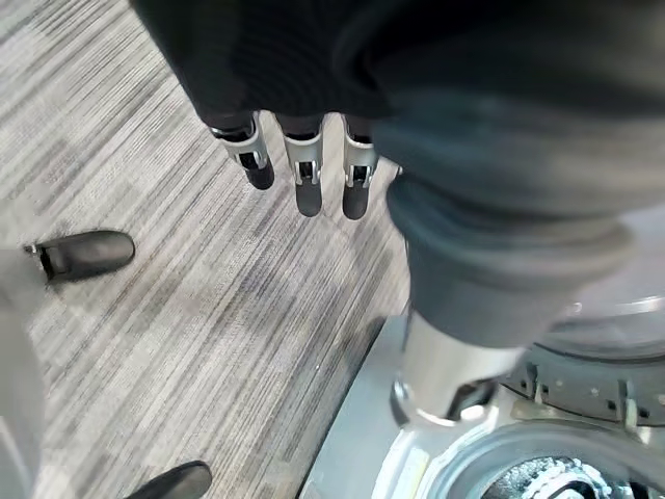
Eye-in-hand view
Prompt: At what distance from the camera does the surface at (157, 142) appear? Give it in centimeters. Tell me briefly.
Response: Close to 53.5 centimeters.

Prompt: I'm wondering how far the surface at (606, 439) is from the surface at (24, 42). Give it in centimeters. Tell me briefly.
Response: Close to 88.6 centimeters.

Prompt: Find the depth of the surface at (63, 329). Give it in centimeters. Answer in a sentence.
Response: It's roughly 47.5 centimeters from the lens.

Prompt: If I'm looking through this camera, how far away is the surface at (24, 42)? Give it in centimeters. Tell me briefly.
Response: Somewhere near 45.8 centimeters.

Prompt: Is the surface at (606, 439) or is the surface at (365, 143) the farther one from the camera? Tell me briefly.
Response: The surface at (606, 439), I'd say.

Prompt: Now find how far the surface at (218, 103) is from the surface at (63, 329). Give it in centimeters. Tell me briefly.
Response: About 56.2 centimeters, straight-line.

